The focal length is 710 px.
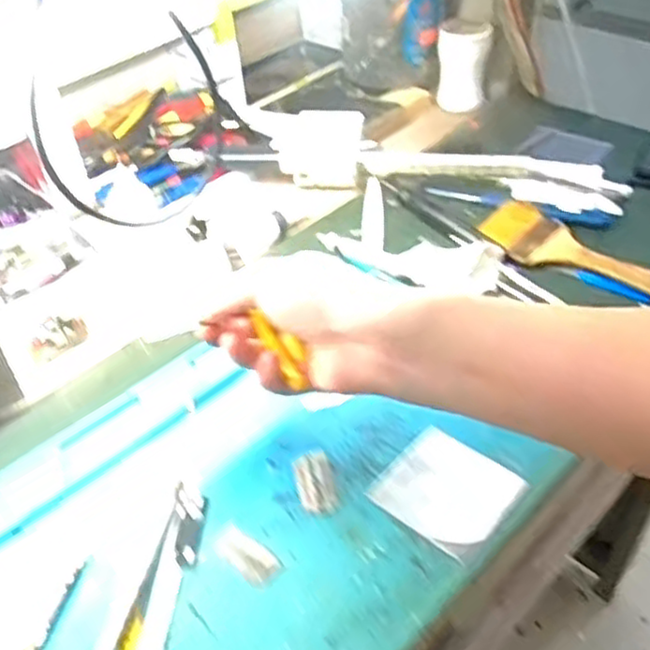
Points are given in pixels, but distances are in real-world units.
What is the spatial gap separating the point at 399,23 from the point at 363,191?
0.20m

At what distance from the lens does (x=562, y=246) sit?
0.56 metres

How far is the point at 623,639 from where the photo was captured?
1092 millimetres

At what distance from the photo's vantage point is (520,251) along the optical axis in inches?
22.43

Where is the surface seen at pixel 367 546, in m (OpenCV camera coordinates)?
(0.023, 0.122, 0.390)

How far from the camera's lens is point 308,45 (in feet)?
3.01

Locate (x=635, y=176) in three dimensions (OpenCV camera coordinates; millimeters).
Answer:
(278, -133, 636)

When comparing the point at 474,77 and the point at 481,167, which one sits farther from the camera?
the point at 474,77

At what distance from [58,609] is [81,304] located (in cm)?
25.8

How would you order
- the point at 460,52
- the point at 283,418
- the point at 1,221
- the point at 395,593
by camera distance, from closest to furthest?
the point at 395,593 → the point at 283,418 → the point at 1,221 → the point at 460,52

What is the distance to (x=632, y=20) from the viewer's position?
48.57 inches

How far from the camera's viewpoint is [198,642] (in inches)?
14.04

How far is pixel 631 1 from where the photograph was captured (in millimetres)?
1210

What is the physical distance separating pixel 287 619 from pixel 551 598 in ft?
2.89

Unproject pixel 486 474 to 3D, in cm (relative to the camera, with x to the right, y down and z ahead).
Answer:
(9.7, 8.9, 42.4)

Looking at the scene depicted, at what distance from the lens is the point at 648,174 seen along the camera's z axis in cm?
63.2

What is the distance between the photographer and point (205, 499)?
41.7 centimetres

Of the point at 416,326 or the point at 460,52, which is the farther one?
the point at 460,52

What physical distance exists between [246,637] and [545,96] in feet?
2.07

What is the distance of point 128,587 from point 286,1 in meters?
0.75

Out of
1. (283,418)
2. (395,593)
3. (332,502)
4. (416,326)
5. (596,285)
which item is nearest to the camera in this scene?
(416,326)

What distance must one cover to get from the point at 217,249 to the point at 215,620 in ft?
1.09

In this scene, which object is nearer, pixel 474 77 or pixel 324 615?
pixel 324 615
